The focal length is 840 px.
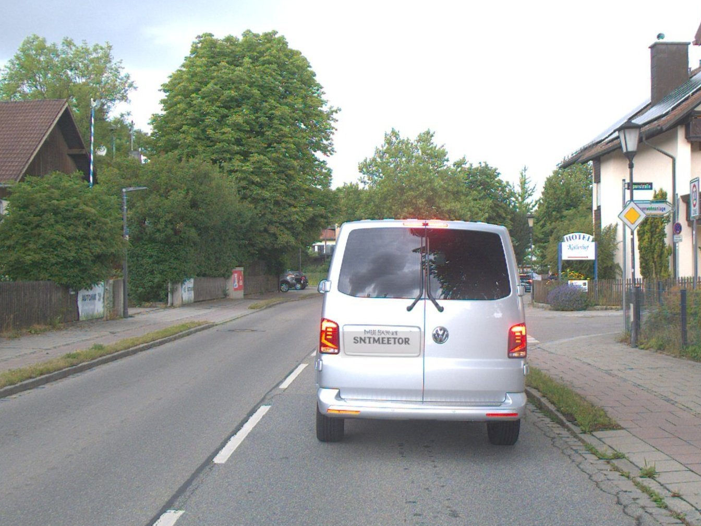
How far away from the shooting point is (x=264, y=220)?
148ft

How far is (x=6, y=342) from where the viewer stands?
16.8m

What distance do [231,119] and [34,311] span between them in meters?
26.7

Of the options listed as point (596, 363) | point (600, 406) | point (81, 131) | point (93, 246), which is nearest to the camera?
point (600, 406)

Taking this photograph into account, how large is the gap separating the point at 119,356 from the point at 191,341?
380cm

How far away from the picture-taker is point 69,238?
68.2ft

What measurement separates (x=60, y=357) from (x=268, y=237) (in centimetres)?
3198

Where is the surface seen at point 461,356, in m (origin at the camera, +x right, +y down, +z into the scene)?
(0.92, 0.73, 6.94)

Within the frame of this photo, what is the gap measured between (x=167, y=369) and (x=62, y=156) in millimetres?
31555

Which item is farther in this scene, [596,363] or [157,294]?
[157,294]

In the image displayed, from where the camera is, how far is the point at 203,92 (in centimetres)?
4532

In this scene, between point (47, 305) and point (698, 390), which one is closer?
point (698, 390)

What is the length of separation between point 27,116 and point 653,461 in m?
38.0

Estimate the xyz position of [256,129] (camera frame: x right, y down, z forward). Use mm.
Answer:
(-5125, -6910, 46211)

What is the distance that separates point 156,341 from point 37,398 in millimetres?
7490

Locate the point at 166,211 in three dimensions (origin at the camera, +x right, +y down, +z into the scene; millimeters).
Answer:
(-6979, -1875, 32392)

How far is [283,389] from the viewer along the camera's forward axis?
1123 cm

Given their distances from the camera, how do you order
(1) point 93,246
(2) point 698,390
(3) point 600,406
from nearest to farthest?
(3) point 600,406 → (2) point 698,390 → (1) point 93,246

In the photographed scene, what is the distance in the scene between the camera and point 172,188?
32787 millimetres

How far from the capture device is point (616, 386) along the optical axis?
418 inches

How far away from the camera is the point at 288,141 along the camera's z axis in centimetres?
4611

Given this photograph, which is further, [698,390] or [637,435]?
[698,390]

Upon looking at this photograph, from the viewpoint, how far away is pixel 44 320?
64.8 feet
